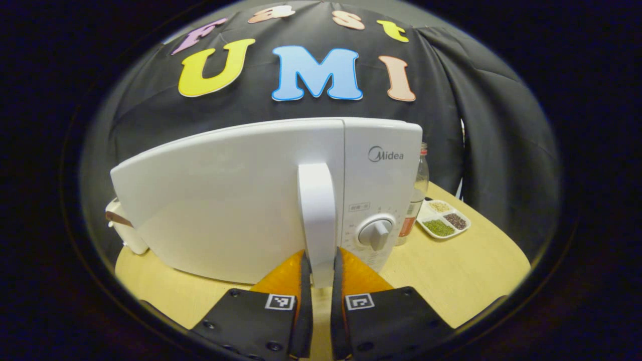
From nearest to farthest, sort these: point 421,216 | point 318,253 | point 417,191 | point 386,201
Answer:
point 318,253 < point 386,201 < point 417,191 < point 421,216

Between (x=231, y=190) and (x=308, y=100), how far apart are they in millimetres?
569

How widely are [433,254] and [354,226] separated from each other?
0.843ft

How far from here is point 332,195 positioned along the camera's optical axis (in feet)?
0.318

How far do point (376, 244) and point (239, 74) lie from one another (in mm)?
730

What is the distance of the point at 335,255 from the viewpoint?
11.6 centimetres

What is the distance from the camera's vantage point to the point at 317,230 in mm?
99

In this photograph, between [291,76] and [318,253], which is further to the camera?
[291,76]

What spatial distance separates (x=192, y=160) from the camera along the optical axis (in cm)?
10.0

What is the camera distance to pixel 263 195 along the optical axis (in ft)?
0.402

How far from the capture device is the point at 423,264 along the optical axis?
0.745 feet

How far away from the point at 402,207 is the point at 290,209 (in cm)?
11.1

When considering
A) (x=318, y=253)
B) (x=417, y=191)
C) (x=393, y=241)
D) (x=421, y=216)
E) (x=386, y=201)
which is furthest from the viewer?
(x=421, y=216)

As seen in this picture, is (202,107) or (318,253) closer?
(318,253)

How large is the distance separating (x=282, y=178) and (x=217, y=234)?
0.344 feet

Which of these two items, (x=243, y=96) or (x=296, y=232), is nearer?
(x=296, y=232)

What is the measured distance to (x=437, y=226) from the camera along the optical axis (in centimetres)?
30.7

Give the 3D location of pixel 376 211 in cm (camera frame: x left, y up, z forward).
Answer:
(-5.3, -3.1, 14.5)

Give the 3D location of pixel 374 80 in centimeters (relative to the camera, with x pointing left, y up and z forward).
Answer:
(-24.5, 53.2, 55.2)

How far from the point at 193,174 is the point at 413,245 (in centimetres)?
39.1

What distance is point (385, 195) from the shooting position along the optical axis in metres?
0.139

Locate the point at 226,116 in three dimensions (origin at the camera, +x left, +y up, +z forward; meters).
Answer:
(0.364, 0.298, 0.490)

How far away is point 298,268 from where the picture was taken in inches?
3.96
